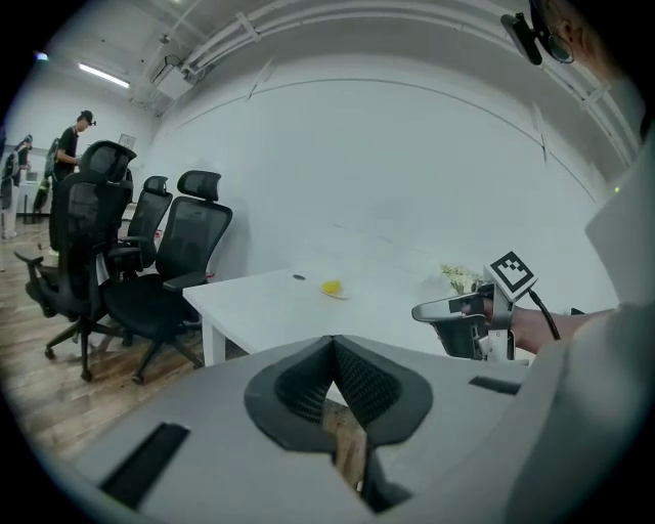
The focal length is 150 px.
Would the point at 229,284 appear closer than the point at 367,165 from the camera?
Yes

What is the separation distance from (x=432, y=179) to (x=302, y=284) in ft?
2.796

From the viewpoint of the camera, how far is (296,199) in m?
0.880

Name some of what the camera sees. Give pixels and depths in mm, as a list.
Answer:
- corn [332, 288]: 697 mm

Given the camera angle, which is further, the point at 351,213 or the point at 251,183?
the point at 251,183

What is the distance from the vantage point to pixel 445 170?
2.097 feet

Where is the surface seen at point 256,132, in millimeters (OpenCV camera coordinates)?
(-577, -1029, 947)

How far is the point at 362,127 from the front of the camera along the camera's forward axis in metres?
0.737

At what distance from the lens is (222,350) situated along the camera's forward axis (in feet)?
1.280

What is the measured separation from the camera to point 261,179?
94.7 centimetres

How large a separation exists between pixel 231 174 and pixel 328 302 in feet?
4.081

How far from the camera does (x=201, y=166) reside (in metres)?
0.928

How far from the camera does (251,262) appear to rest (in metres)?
1.005

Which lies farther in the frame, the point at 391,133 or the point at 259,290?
the point at 391,133

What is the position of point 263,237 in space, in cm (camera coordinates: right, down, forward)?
(-43.1, -15.8, 96.4)

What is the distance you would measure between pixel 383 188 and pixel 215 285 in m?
0.852

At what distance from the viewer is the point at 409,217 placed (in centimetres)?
71.7

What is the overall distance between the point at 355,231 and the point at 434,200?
0.448 meters
